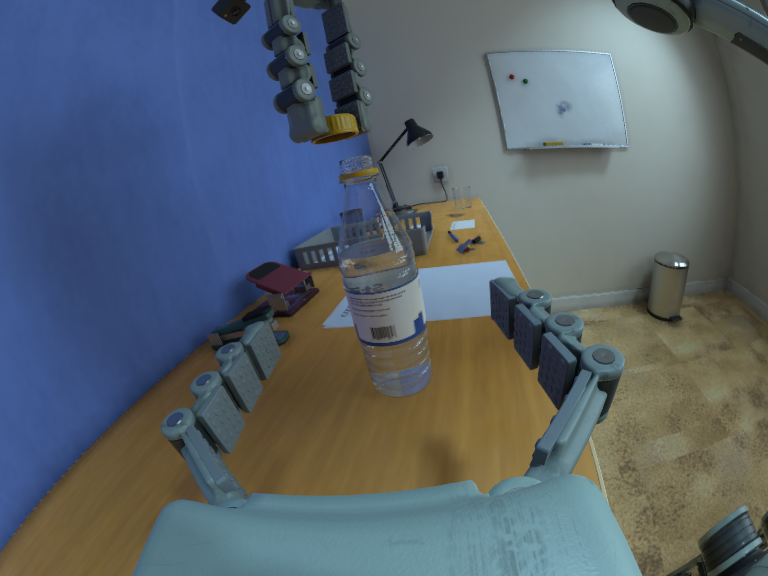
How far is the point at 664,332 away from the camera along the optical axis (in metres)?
1.106

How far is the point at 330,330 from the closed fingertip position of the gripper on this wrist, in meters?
0.285

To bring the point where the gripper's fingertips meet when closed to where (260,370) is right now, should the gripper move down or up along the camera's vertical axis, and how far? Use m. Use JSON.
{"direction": "down", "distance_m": 0.024}

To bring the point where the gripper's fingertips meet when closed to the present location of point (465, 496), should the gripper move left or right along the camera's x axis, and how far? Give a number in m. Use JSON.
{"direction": "right", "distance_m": 0.016}

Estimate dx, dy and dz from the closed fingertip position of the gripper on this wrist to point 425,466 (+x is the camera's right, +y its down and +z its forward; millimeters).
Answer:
(33, 115, 38)

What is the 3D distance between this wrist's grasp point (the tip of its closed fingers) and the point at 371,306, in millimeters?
77

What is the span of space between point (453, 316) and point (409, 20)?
1.705 meters

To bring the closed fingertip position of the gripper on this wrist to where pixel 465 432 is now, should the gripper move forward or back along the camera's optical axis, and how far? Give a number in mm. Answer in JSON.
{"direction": "forward", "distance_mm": 60}

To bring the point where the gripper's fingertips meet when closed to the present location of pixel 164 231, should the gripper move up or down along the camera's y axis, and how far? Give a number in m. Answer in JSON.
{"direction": "up", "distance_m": 0.112}

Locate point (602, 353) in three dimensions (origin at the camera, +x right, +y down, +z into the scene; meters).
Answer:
(0.066, 0.020, 0.070)

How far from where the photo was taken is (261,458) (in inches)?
8.42

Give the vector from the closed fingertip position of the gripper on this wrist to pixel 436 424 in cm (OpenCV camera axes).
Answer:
(4.6, 9.7, 7.5)

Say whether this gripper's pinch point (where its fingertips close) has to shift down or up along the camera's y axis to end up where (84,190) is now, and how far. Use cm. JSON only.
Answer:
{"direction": "up", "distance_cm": 15.4}

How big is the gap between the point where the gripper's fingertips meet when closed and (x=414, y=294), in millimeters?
90

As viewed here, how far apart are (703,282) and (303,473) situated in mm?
2583

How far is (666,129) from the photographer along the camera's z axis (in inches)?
38.36

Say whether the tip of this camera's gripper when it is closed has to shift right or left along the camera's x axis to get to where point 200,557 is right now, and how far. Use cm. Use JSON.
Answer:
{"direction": "left", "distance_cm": 2.7}

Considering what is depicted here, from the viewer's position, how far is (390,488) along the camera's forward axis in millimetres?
175

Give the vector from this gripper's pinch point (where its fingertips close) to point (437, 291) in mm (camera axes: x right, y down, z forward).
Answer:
(89, -11, 321)

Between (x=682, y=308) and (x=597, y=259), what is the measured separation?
0.770 metres
